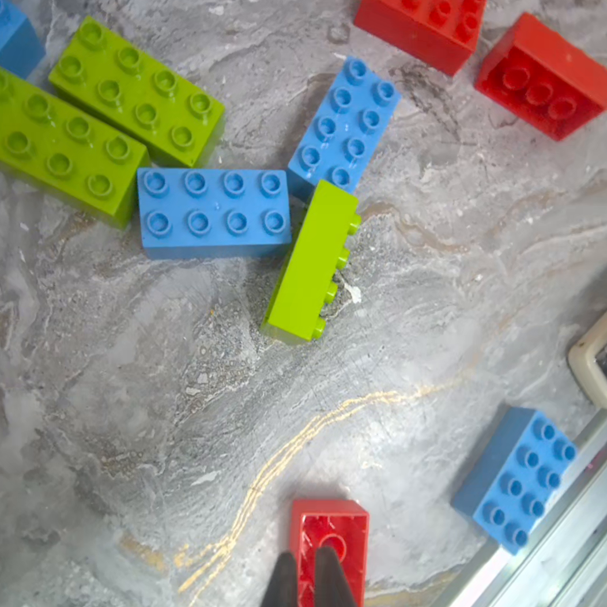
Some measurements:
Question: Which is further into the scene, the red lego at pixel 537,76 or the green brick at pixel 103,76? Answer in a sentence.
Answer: Given the red lego at pixel 537,76 and the green brick at pixel 103,76, the farther one from the lens is the red lego.

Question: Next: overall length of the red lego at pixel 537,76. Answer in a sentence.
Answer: The object referred to as the red lego at pixel 537,76 is roughly 6.6 cm long.

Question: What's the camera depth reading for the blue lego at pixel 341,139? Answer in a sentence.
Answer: The camera sees the blue lego at pixel 341,139 at a depth of 18.3 cm.

